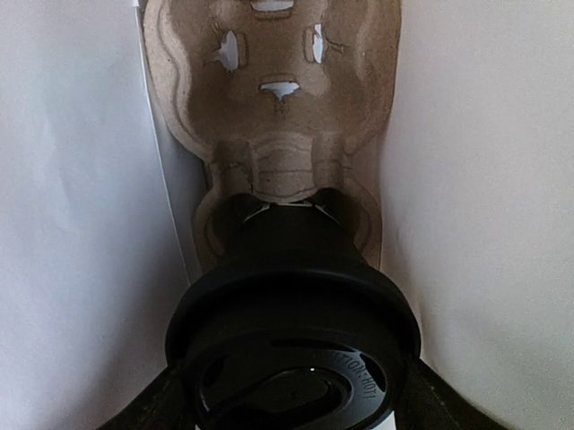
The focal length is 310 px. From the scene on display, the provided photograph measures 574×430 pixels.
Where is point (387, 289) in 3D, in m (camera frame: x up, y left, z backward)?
(-0.021, -0.026, -0.079)

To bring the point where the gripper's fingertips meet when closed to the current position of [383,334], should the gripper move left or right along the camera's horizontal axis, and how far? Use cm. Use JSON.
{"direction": "right", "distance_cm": 2.2}

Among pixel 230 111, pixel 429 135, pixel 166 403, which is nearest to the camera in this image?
pixel 166 403

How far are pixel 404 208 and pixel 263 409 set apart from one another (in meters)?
0.09

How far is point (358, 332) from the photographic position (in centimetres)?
6.8

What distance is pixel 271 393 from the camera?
73 millimetres

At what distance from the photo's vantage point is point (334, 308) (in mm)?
72

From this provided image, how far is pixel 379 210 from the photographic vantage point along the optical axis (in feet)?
0.44

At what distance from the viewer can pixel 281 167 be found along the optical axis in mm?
127

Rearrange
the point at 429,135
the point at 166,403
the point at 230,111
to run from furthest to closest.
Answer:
the point at 230,111 > the point at 429,135 > the point at 166,403

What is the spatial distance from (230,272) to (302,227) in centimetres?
4.2

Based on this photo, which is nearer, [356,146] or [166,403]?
[166,403]

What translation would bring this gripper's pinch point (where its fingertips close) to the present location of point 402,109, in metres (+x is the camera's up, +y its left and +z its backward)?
(0.092, -0.039, -0.011)

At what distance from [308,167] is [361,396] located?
0.295 ft

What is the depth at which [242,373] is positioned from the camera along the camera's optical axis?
71 mm

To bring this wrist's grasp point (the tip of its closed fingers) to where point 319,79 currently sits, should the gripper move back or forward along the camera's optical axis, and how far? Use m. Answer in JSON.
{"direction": "forward", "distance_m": 0.025}

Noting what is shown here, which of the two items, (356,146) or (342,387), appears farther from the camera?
(356,146)

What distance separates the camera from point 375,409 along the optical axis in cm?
7.8

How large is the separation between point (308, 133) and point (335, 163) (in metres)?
0.02

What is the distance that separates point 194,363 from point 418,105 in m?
0.10

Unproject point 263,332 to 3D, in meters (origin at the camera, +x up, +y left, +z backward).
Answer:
(-0.028, 0.007, -0.067)

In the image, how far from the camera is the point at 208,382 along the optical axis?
0.07m

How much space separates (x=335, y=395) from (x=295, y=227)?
0.199 ft

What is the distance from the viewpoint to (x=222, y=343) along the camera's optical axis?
0.07m

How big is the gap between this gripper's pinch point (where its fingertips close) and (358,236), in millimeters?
73

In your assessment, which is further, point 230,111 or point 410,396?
point 230,111

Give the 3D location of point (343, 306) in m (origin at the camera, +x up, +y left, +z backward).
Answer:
(-0.024, -0.013, -0.074)
